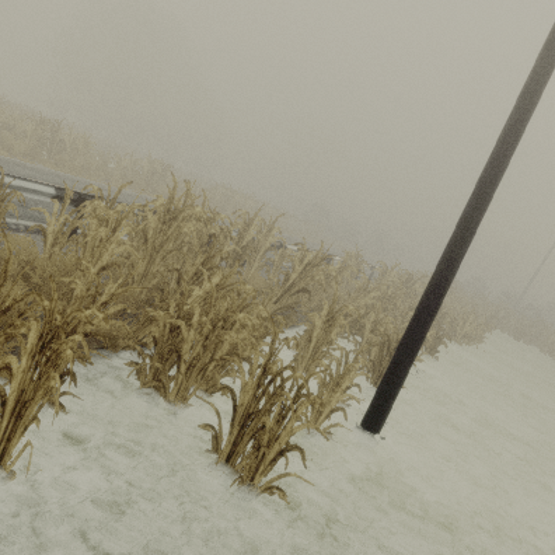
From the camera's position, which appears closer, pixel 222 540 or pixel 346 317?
pixel 222 540

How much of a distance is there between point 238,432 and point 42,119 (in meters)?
18.2

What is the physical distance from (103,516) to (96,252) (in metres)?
2.79

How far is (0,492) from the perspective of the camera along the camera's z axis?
355 cm

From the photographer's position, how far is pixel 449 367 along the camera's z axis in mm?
15920

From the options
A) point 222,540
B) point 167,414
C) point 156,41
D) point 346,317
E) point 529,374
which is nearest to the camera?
point 222,540

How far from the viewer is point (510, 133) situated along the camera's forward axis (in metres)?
5.81

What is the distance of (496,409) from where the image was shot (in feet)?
43.3

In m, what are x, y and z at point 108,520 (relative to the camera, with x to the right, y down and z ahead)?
(-1.36, 1.91, 3.78)

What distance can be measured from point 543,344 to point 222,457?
28.8m

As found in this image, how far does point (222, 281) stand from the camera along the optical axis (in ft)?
18.4

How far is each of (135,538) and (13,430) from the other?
1.29 m

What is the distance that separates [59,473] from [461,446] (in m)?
7.65

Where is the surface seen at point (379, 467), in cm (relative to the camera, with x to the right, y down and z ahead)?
(142, 264, 675)

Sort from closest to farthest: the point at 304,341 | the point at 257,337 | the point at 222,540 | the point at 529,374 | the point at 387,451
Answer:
1. the point at 222,540
2. the point at 257,337
3. the point at 387,451
4. the point at 304,341
5. the point at 529,374

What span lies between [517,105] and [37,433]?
6716 mm

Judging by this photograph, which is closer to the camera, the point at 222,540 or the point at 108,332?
the point at 222,540

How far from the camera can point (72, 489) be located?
3884 millimetres

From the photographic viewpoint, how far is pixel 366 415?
667 centimetres

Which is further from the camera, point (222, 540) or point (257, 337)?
point (257, 337)

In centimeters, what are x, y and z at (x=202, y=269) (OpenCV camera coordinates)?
(-102, -13, 601)

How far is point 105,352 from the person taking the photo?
18.3 ft
